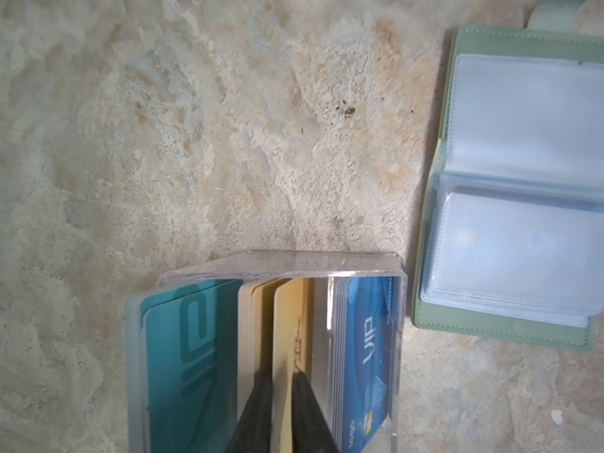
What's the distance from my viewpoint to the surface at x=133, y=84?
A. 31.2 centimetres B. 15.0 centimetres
B

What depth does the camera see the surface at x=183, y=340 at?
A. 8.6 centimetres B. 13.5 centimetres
A

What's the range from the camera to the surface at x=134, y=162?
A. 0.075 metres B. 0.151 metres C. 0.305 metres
B

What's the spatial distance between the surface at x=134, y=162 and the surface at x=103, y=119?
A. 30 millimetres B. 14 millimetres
A

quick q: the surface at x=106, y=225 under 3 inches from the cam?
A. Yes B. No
B

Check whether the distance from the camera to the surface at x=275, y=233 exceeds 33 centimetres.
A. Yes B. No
B

